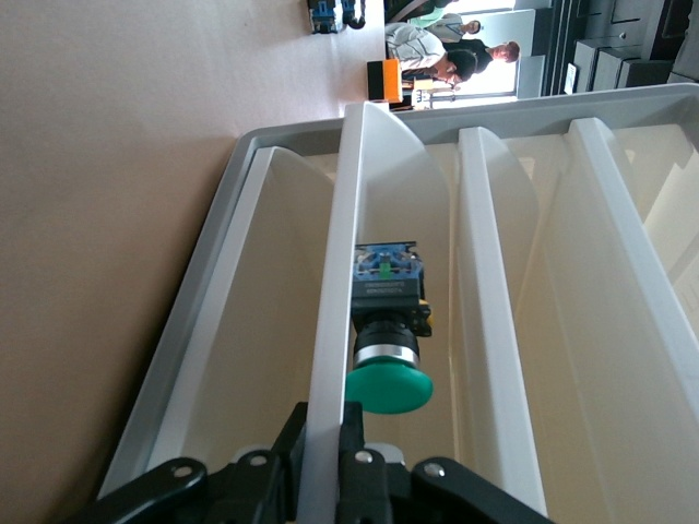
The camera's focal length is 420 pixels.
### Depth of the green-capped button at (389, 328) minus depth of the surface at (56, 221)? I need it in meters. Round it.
0.03

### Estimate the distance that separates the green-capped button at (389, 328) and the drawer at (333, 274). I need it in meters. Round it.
0.03

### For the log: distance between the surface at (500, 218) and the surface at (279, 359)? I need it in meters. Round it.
0.18

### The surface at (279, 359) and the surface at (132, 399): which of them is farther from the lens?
surface at (279, 359)

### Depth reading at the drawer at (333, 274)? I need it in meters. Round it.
0.18

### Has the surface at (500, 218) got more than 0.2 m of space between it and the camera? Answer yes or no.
yes

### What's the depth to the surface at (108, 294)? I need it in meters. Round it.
0.17

